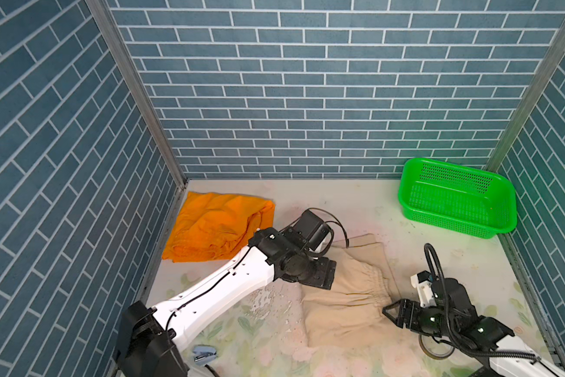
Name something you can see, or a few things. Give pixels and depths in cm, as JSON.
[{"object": "green plastic basket", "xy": [467, 201], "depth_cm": 118.0}]
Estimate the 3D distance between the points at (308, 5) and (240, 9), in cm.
17.6
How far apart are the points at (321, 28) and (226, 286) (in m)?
0.722
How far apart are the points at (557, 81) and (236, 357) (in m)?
1.168
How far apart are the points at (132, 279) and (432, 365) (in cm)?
89.6
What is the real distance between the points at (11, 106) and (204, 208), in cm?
58.1
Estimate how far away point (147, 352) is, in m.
0.406
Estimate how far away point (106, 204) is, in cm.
84.7
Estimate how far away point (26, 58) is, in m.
0.624
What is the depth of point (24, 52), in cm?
61.3
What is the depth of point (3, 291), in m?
0.566
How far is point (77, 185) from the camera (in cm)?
74.4
